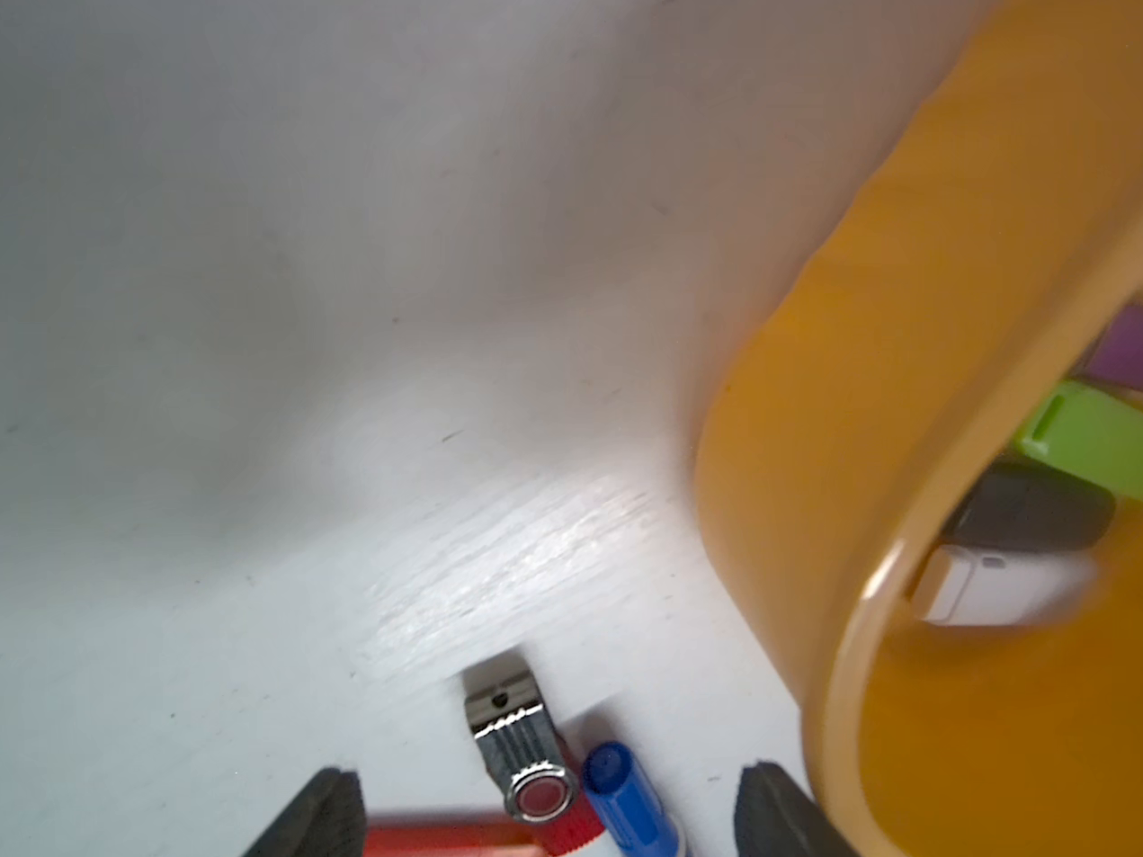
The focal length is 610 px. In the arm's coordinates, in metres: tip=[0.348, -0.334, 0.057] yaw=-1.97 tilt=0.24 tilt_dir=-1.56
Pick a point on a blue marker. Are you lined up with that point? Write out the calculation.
Blue marker: at (643, 838)
Spot straight below the gripper: (516, 616)
Gap right in the image ≈ 0.029 m
Gap up in the image ≈ -0.058 m
Image right, in the arm's axes = (cos(yaw), sin(yaw)) = (cos(-1.97), sin(-1.97)) = (-0.389, -0.921)
Image up, in the arm's axes = (-sin(yaw), cos(yaw)) = (0.921, -0.389)
Move = gap right · image right + gap up · image up = 0.029 · (-0.389, -0.921) + (-0.058) · (0.921, -0.389) = (-0.065, -0.004) m
Target = tip + move = (0.348, -0.334) + (-0.065, -0.004) = (0.283, -0.338) m
Length of the move = √((-0.065)² + (-0.004)²) = 0.065 m
Lined up (within 0.02 m)? 0.065 ≥ 0.02, so no
